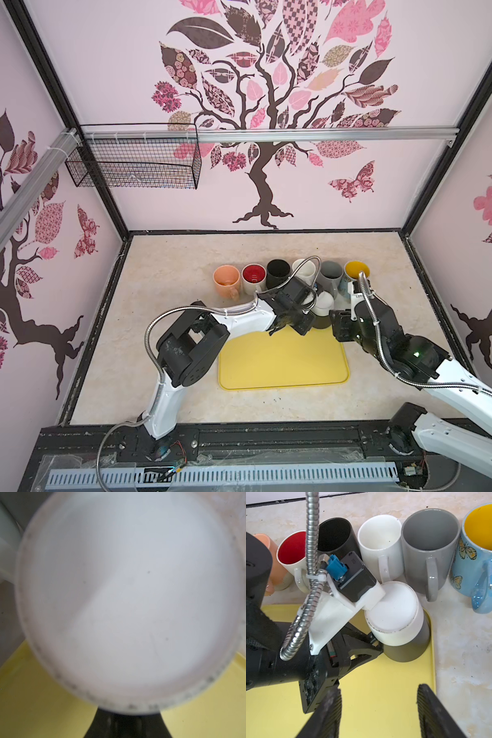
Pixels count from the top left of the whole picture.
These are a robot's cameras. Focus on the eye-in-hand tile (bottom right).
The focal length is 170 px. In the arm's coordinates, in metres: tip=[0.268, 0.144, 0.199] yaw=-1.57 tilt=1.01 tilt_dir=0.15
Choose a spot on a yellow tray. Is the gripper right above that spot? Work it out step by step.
Yellow tray: at (379, 676)
Where the gripper would land: (404, 699)
Gap right in the picture ≈ -0.038 m
Gap up in the picture ≈ 0.031 m
Picture right, in the arm's axes = (cos(yaw), sin(yaw)) = (cos(-1.57), sin(-1.57)) = (0.001, -1.000)
Picture up, in the arm's axes = (-sin(yaw), cos(yaw)) = (1.000, 0.001)
Move = gap right × picture right + gap up × picture up = -0.038 × (0.001, -1.000) + 0.031 × (1.000, 0.001) = (0.031, 0.038) m
Target = tip + move = (0.268, 0.144) + (0.031, 0.038) = (0.299, 0.182) m
Distance to move = √(0.031² + 0.038²) = 0.049 m
Lined up (within 0.02 m)? 0.049 ≥ 0.02, so no
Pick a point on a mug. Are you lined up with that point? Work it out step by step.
Mug: at (394, 612)
Where the gripper would land: (404, 699)
Gap right in the picture ≈ 0.004 m
Gap up in the picture ≈ 0.086 m
Picture right, in the arm's axes = (cos(yaw), sin(yaw)) = (cos(-1.57), sin(-1.57)) = (0.001, -1.000)
Picture up, in the arm's axes = (-sin(yaw), cos(yaw)) = (1.000, 0.001)
Move = gap right × picture right + gap up × picture up = 0.004 × (0.001, -1.000) + 0.086 × (1.000, 0.001) = (0.086, -0.004) m
Target = tip + move = (0.268, 0.144) + (0.086, -0.004) = (0.354, 0.140) m
Distance to move = √(0.086² + (-0.004)²) = 0.086 m
Lined up (within 0.02 m)? 0.086 ≥ 0.02, so no
